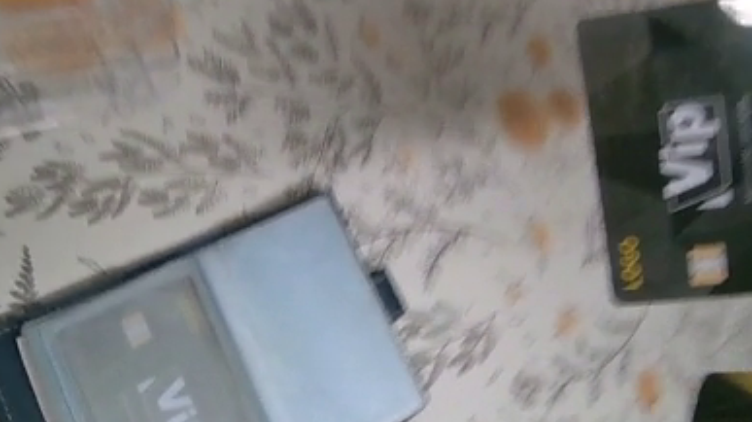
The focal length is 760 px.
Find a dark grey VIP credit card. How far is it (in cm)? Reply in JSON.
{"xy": [694, 84], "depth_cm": 20.3}
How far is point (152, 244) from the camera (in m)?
0.292
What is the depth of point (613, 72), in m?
0.209
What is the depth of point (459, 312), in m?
0.361
